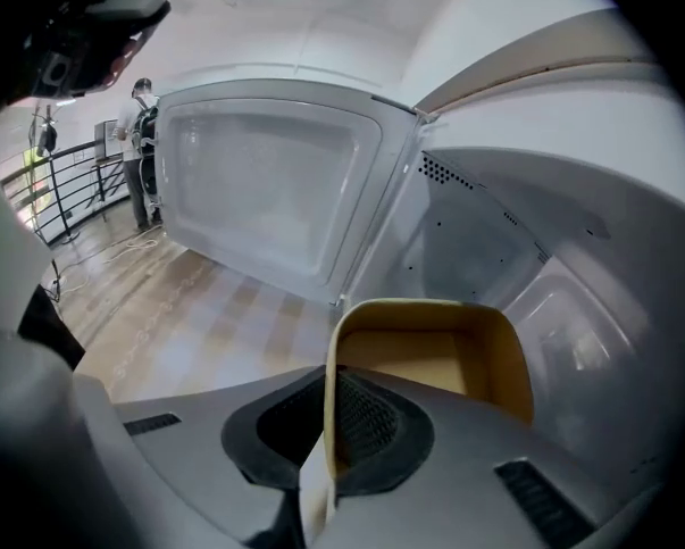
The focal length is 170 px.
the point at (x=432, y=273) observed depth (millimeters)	212
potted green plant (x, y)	Potted green plant not found.
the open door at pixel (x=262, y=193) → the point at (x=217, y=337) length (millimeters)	175
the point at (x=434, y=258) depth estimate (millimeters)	199
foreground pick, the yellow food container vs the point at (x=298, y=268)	yellow food container
